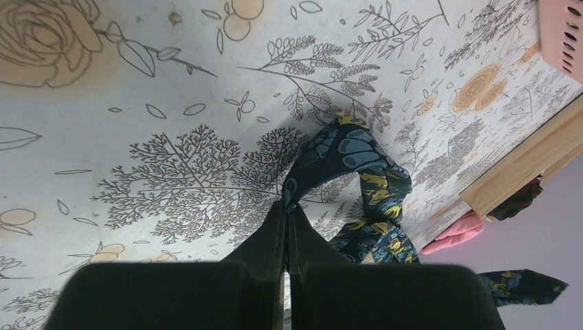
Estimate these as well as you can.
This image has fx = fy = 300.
Operator: Estimate the true distance between pixel (500, 150) and pixel (262, 69).
Robot: 0.441 m.
Operator: Please determine how far apart pixel (151, 199) and pixel (464, 45) are.
Robot: 0.175 m.
Operator: Between pixel (390, 40) and pixel (240, 69), how far is it?
Robot: 0.069 m.
